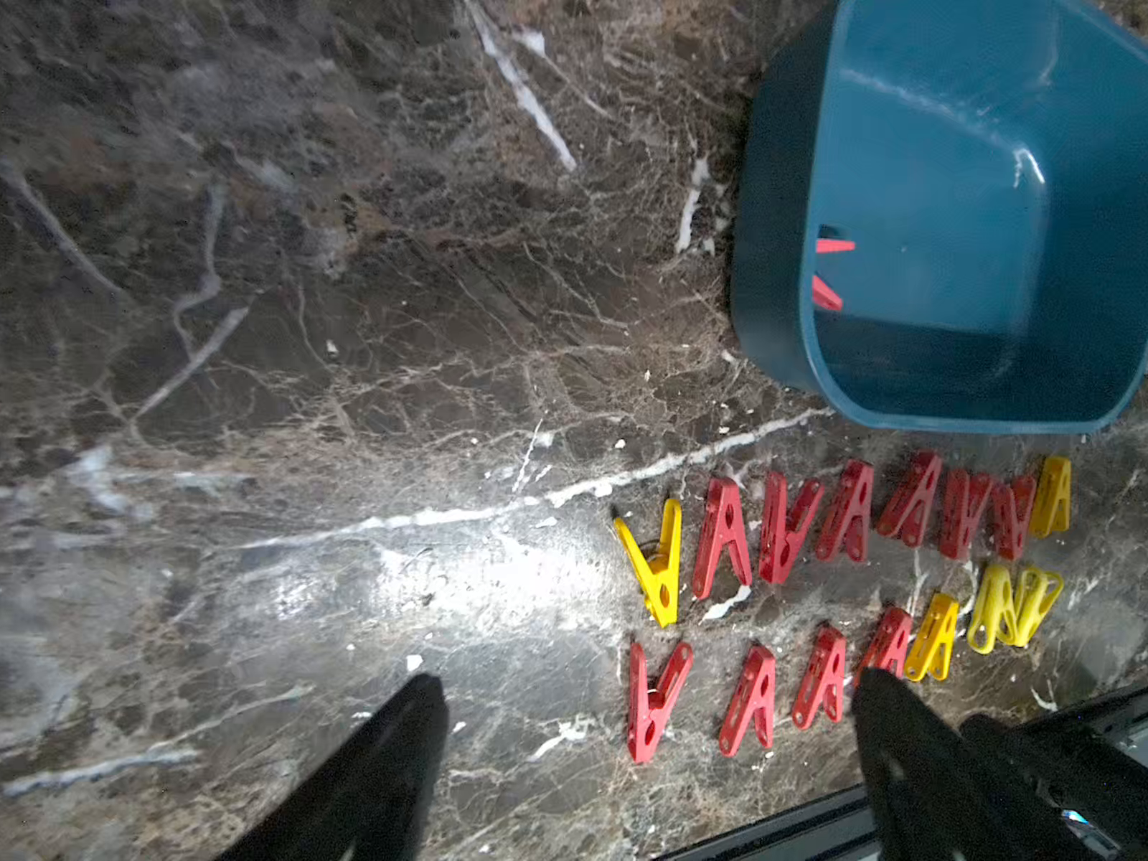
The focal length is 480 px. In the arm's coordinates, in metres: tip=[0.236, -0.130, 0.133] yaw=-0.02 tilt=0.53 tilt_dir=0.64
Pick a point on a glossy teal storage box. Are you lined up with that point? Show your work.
Glossy teal storage box: at (974, 135)
Where the gripper would land: (523, 503)
Gap right in the image: about 0.252 m
Gap up in the image: about 0.168 m
Image right, in the arm's axes = (cos(yaw), sin(yaw)) = (cos(-0.02), sin(-0.02)) = (1.000, -0.020)
Image up, in the arm's axes = (-sin(yaw), cos(yaw)) = (0.020, 1.000)
Move = gap right * image right + gap up * image up = 0.252 * (1.000, -0.020) + 0.168 * (0.020, 1.000) = (0.255, 0.163) m
Goal = tip + move = (0.236, -0.130) + (0.255, 0.163) = (0.491, 0.033) m
Distance to move = sqrt(0.255^2 + 0.163^2) = 0.303 m
Lined up (within 0.02 m)? 0.303 >= 0.02, so no
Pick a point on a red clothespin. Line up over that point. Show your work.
Red clothespin: at (782, 539)
Where the gripper would land: (523, 503)
Gap right in the image: about 0.128 m
Gap up in the image: about -0.031 m
Image right, in the arm's axes = (cos(yaw), sin(yaw)) = (cos(-0.02), sin(-0.02)) = (1.000, -0.020)
Image up, in the arm's axes = (-sin(yaw), cos(yaw)) = (0.020, 1.000)
Move = gap right * image right + gap up * image up = 0.128 * (1.000, -0.020) + (-0.031) * (0.020, 1.000) = (0.127, -0.034) m
Goal = tip + move = (0.236, -0.130) + (0.127, -0.034) = (0.363, -0.164) m
Distance to move = sqrt(0.127^2 + (-0.034)^2) = 0.131 m
Lined up to begin with (within 0.02 m)? 0.131 >= 0.02, so no
